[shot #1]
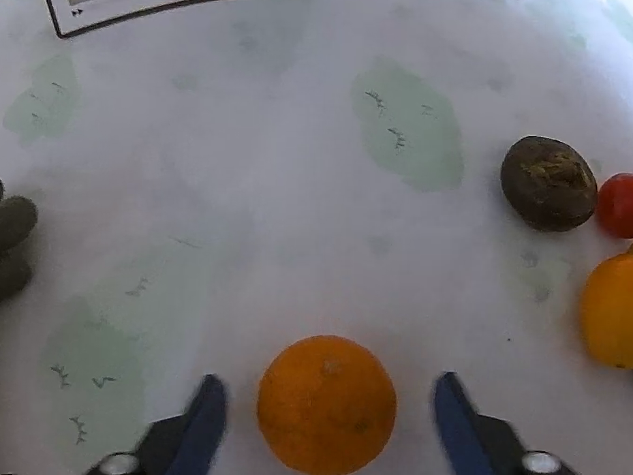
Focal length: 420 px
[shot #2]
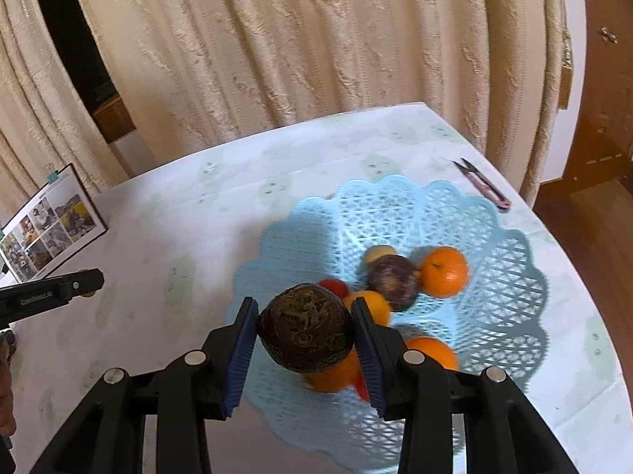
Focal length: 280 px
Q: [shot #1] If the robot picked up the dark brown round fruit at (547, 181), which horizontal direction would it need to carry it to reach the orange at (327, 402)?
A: left
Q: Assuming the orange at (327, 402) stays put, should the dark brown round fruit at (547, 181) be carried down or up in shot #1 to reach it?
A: down
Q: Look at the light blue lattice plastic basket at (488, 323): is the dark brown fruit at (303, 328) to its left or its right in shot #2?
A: left
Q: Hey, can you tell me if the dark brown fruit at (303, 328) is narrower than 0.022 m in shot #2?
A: no
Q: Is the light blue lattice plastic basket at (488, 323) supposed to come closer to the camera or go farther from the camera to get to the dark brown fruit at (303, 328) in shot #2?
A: closer
